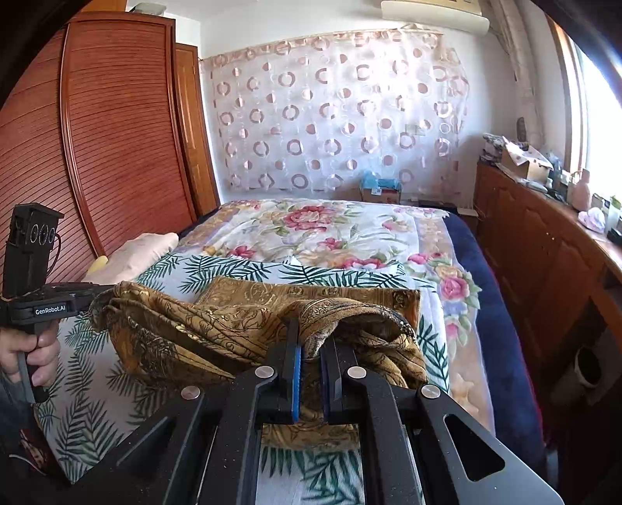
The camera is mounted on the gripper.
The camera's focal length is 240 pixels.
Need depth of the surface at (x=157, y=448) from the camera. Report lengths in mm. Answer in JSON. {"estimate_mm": 52}
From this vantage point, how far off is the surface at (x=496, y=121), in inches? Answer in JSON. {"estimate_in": 49.1}
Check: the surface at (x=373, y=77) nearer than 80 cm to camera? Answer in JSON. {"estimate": false}
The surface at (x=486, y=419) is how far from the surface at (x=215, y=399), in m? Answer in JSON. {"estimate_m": 0.475}
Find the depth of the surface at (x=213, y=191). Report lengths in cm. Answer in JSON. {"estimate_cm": 219.3}
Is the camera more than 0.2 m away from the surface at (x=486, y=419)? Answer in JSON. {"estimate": true}
